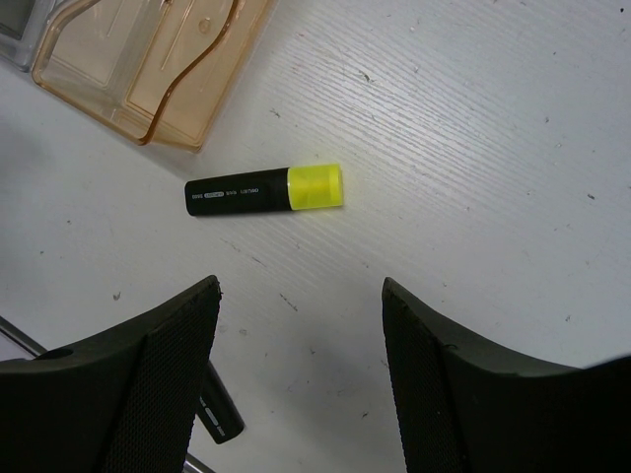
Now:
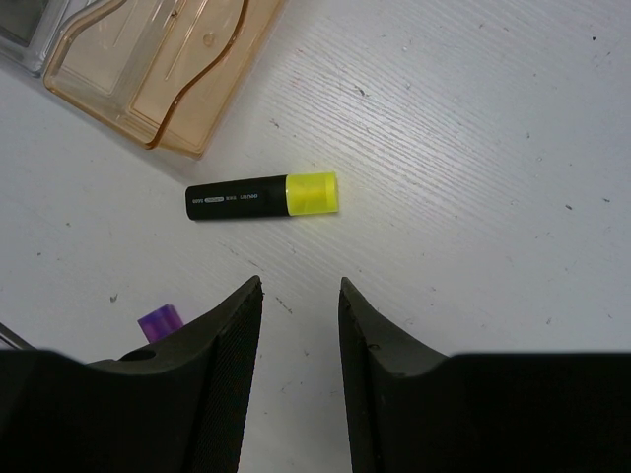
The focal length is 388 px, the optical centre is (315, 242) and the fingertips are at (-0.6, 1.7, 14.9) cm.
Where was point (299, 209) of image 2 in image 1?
[302, 204]
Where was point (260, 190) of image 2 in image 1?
[261, 184]
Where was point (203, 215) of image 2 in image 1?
[203, 211]
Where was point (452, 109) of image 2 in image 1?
[463, 93]
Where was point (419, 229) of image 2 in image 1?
[429, 222]
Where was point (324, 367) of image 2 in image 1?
[329, 365]
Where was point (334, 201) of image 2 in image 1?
[338, 194]
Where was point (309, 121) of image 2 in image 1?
[311, 110]
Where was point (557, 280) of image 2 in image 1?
[577, 275]
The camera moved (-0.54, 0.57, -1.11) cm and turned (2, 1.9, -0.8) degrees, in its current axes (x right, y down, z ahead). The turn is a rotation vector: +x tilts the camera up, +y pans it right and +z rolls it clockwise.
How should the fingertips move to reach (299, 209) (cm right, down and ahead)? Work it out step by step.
Same point in image 1: (302, 204)
Lens distortion: small
Corrected for the turn = (302, 204) rotated by (-2, -1.9, 0.8) degrees = (290, 217)
Parallax in x = 290 − 299 = -9 px, too small to triangulate
Depth by eye ≈ 25.3 cm
Right of the camera = (x − centre x) × depth / focal length = (299 − 315) × 25.3 / 388 = -1.0 cm
Down from the camera = (y − centre y) × depth / focal length = (209 − 242) × 25.3 / 388 = -2.2 cm
Offset = (right, down, depth) − fingertips = (-1.0, -2.2, 25.3) − (-0.6, 1.7, 14.9) = (-0.4, -3.9, 10.4) cm
Between the fingers? no
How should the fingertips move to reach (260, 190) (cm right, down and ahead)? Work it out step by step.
Same point in image 1: (261, 184)
Lens distortion: small
Corrected for the turn = (261, 184) rotated by (-2, -1.9, 0.8) degrees = (249, 197)
Parallax in x = 249 − 260 = -11 px
Pixels from centre = 249 − 315 = -66 px
Depth = (focal length × move right − pixels from centre × move ahead) / parallax = (388 × (-0.54) − (-66) × (-1.11)) / (-11) = (-209.52 − 73.26) / (-11) = -282.78 / (-11) = 25.7 cm
Right of the camera = (x − centre x) × depth / focal length = (260 − 315) × 25.7 / 388 = -3.6 cm
Down from the camera = (y − centre y) × depth / focal length = (190 − 242) × 25.7 / 388 = -3.4 cm
Offset = (right, down, depth) − fingertips = (-3.6, -3.4, 25.7) − (-0.6, 1.7, 14.9) = (-3.0, -5.1, 10.8) cm
Between the fingers? no
